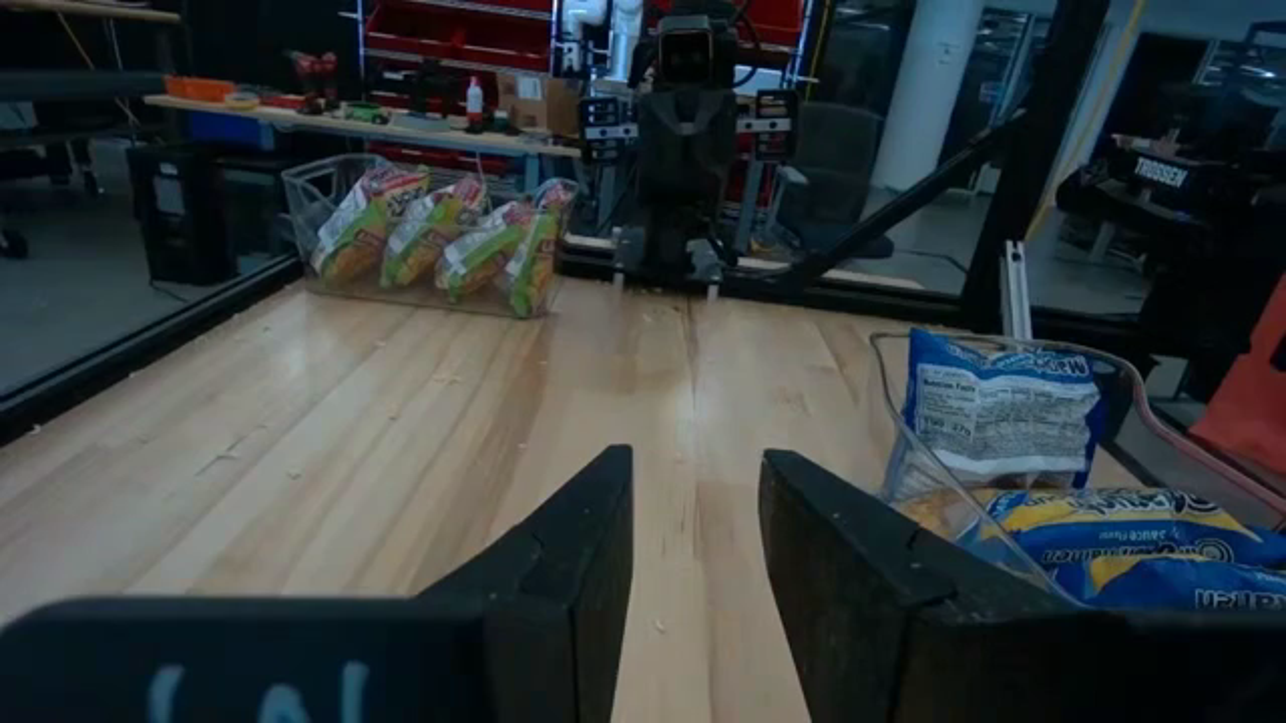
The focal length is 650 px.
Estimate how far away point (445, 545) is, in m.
0.321
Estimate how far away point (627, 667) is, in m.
0.271
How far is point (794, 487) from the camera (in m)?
0.088
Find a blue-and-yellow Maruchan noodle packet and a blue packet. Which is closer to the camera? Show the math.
Blue-and-yellow Maruchan noodle packet: at (1074, 525), depth ≈ 28.4 cm
Blue packet: at (1007, 410), depth ≈ 36.5 cm
Depths: 28.4 < 36.5
Closer to the camera: blue-and-yellow Maruchan noodle packet
